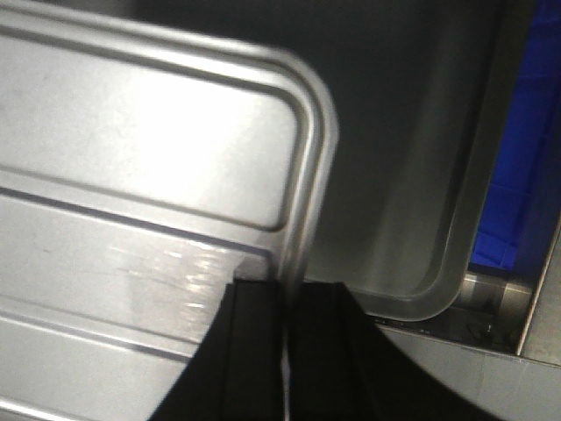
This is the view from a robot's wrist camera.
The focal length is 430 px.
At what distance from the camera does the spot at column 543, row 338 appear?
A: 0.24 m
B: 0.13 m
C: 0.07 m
A

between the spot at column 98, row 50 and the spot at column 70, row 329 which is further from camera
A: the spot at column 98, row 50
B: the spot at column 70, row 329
B

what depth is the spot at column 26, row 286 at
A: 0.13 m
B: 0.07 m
A

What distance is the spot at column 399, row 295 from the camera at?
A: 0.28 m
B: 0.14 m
A

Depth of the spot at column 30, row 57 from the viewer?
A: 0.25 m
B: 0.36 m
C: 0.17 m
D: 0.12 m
D

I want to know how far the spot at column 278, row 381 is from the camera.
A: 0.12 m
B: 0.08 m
B

